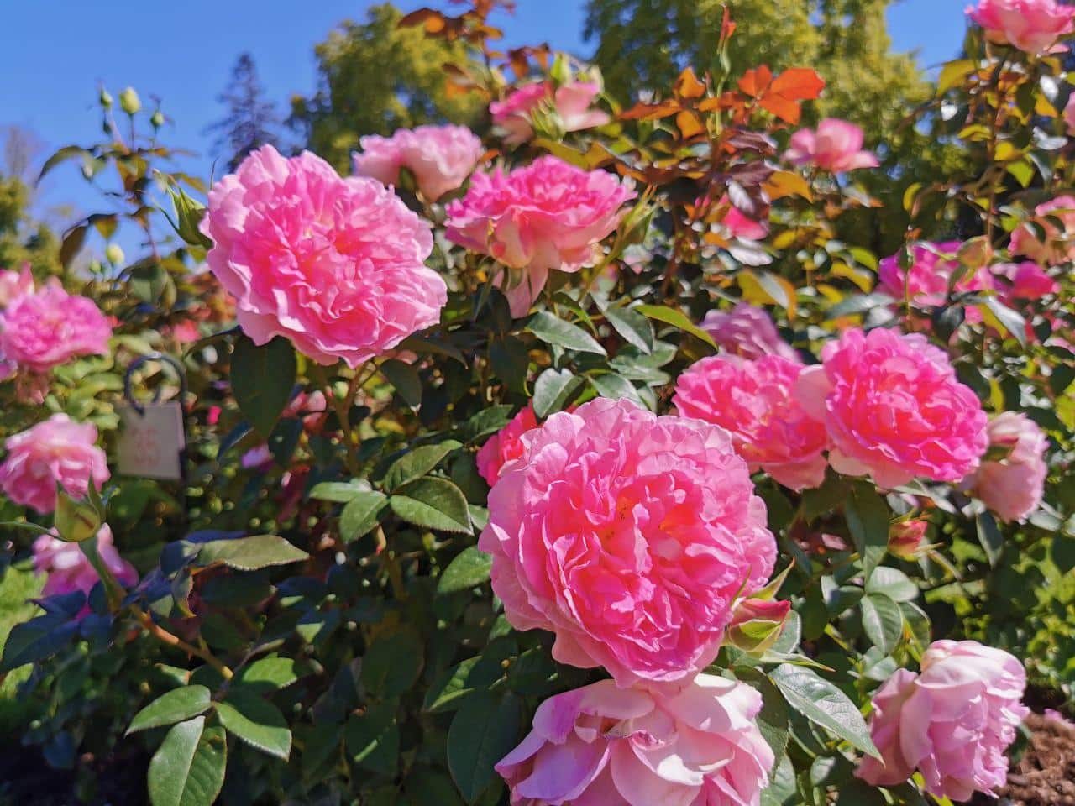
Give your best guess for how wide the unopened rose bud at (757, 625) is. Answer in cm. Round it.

2

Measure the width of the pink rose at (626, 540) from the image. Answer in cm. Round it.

10

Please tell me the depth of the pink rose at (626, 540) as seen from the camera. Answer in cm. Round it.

38

